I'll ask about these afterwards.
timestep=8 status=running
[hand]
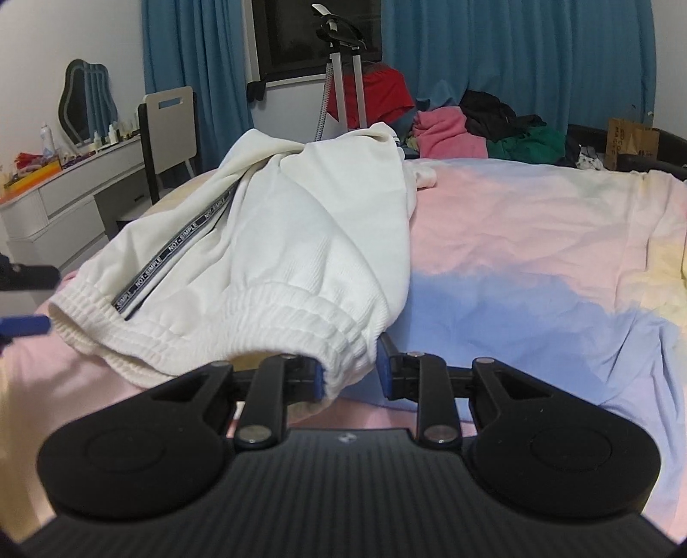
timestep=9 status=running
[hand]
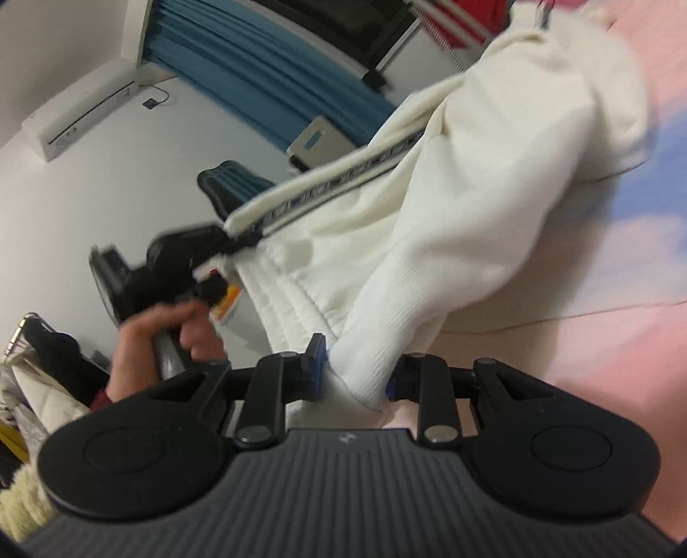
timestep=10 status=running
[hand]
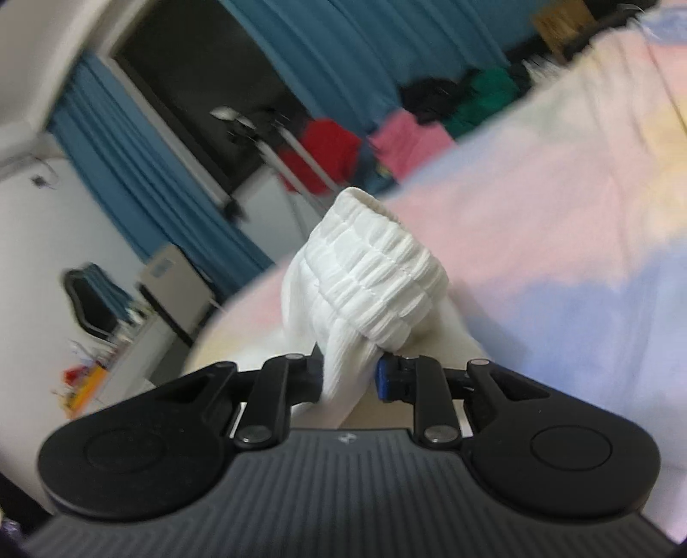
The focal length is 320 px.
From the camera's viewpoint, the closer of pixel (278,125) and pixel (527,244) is pixel (527,244).
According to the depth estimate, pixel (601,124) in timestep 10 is 12.3 inches from the camera.
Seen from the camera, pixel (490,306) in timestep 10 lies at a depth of 10.8 inches.
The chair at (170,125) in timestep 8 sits 45.0 inches from the camera.
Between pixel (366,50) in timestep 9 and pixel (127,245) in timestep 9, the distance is 65.8 inches.
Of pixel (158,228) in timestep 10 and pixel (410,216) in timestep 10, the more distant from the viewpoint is pixel (158,228) in timestep 10.
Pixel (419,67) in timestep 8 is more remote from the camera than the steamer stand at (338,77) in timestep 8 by 12.3 inches.
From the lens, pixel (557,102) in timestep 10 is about 16.2 inches away.
